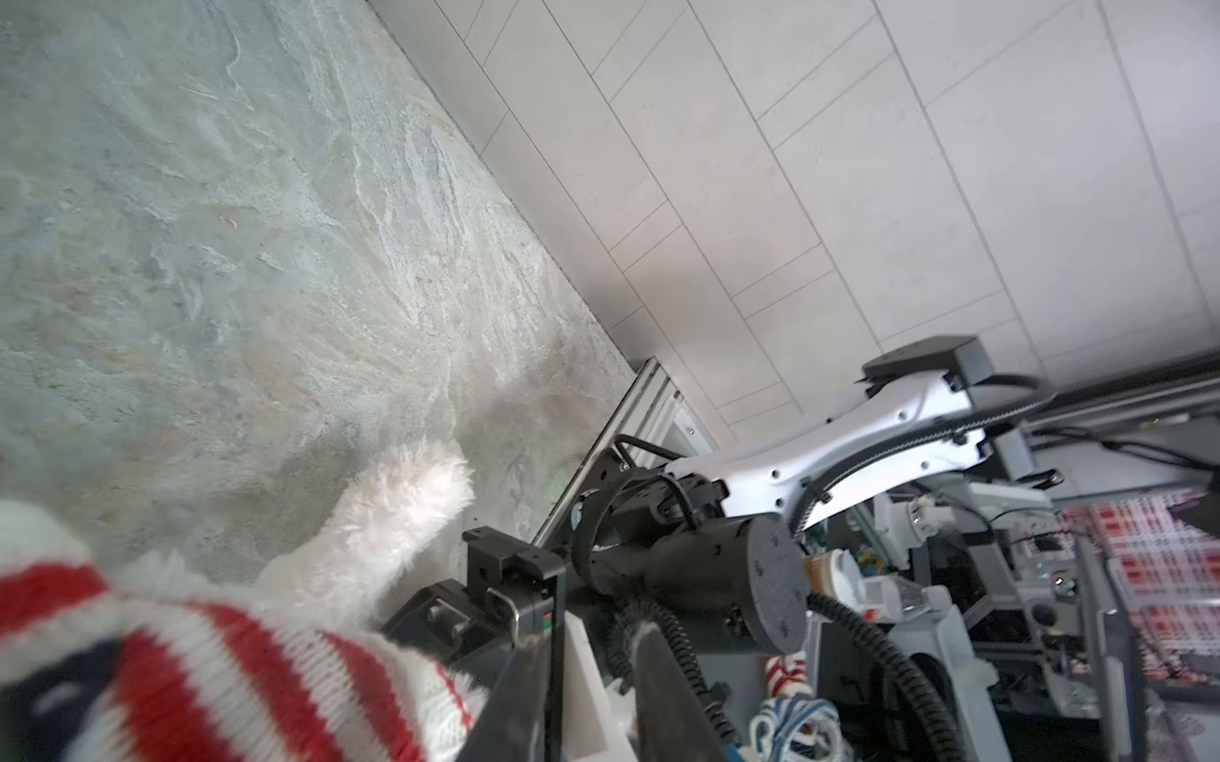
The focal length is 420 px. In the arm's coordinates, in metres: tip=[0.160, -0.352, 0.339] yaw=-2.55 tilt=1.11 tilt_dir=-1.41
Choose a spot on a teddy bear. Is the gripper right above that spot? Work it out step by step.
Teddy bear: pixel (408, 515)
Where the gripper would land: (295, 650)
Gap right in the image ≈ -0.007 m, after correcting for the viewing angle (in raw pixels, the point is right of the landing spot)
Gap up in the image ≈ 0.048 m
Image right, in the arm's axes = (cos(yaw), sin(yaw)) = (cos(-2.55), sin(-2.55)) = (-0.830, -0.558)
Image up, in the arm's axes = (-sin(yaw), cos(yaw)) = (0.558, -0.830)
Move = gap right × image right + gap up × image up = -0.007 × (-0.830, -0.558) + 0.048 × (0.558, -0.830) = (0.033, -0.036) m
Goal = tip + move = (0.160, -0.352) + (0.033, -0.036) = (0.193, -0.388) m
Length of the move = √(0.033² + (-0.036)²) = 0.049 m
Lined up (within 0.02 m)? 0.049 ≥ 0.02, so no
